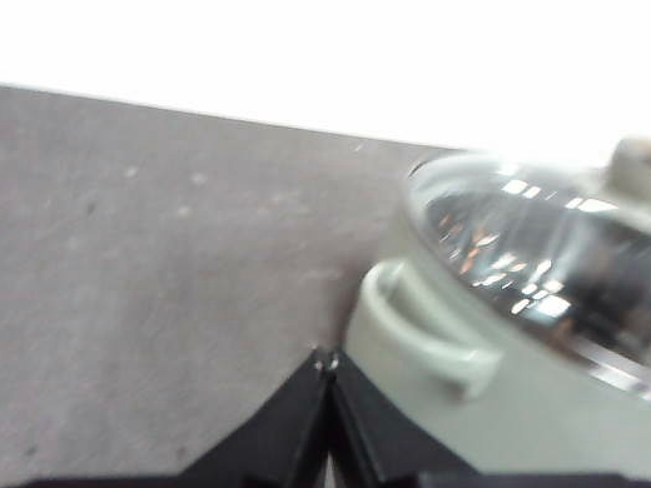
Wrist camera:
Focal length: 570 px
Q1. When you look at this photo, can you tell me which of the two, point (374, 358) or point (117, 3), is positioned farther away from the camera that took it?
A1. point (117, 3)

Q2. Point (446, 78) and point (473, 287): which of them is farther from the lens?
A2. point (446, 78)

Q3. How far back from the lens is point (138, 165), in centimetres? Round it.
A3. 56 cm

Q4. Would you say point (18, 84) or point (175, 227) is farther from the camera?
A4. point (18, 84)

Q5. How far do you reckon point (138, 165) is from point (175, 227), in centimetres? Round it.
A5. 12 cm

